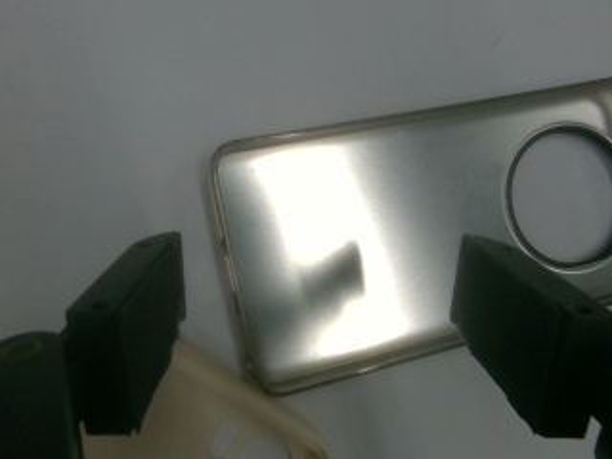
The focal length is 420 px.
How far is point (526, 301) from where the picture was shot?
0.257ft

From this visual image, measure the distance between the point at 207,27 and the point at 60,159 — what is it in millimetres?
64

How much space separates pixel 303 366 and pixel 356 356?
1.9cm

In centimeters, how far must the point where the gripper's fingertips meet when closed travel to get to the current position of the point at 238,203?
3.8

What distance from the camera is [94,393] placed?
0.07 m

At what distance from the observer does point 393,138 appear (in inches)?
5.92

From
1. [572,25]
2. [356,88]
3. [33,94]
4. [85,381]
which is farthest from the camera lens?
[572,25]

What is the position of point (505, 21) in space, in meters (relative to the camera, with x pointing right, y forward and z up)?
(0.076, 0.163, 0.080)

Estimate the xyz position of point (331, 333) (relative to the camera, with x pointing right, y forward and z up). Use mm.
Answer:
(9, 143, -36)

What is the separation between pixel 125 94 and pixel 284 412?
11.4cm

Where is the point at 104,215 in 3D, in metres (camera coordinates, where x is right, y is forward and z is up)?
(-0.063, 0.127, 0.004)

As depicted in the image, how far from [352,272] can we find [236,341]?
0.05 metres

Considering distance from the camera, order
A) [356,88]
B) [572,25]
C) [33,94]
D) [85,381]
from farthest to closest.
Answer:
[572,25] > [356,88] > [33,94] > [85,381]

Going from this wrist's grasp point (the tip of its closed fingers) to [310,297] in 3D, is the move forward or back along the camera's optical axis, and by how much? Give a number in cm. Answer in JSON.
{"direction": "forward", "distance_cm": 2.9}

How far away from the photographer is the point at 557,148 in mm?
166

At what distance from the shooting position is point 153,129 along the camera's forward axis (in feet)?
0.43

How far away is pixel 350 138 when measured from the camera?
0.15 m

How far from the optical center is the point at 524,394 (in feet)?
0.25

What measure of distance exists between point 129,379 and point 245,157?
86 millimetres

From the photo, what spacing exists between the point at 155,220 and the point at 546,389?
0.11 meters

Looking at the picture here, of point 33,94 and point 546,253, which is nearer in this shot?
point 33,94

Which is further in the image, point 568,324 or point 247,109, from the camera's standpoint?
point 247,109

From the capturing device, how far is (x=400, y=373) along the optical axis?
148mm

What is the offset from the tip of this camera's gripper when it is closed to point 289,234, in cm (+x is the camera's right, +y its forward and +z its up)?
(-0.8, 2.8, 0.5)

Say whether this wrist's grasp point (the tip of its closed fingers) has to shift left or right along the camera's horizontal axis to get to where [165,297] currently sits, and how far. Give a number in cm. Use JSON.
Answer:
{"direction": "left", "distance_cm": 3.2}

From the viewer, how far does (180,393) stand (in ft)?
0.42

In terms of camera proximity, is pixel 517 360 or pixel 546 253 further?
pixel 546 253
